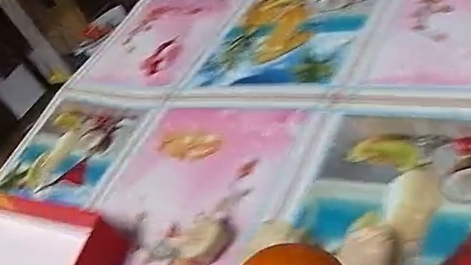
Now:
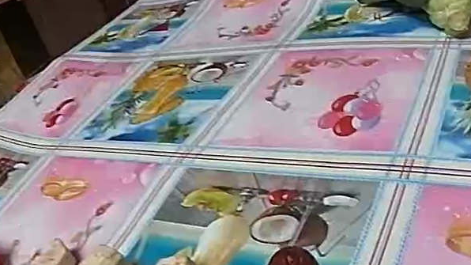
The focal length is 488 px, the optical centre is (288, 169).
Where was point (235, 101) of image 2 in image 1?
[377, 32]
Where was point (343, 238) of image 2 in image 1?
out of view
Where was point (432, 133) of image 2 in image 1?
out of view
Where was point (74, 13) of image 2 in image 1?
out of view
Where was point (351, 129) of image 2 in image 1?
out of view
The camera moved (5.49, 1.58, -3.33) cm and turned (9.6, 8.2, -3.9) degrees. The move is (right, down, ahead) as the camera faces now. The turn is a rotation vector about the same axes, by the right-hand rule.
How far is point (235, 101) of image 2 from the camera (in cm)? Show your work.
In image 1: (377, 32)
Lens distortion: too large to triangulate
Estimated depth ≈ 35.0 cm
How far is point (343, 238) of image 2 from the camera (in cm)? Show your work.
In image 1: out of view, so can't triangulate
Estimated depth ≈ 22.1 cm
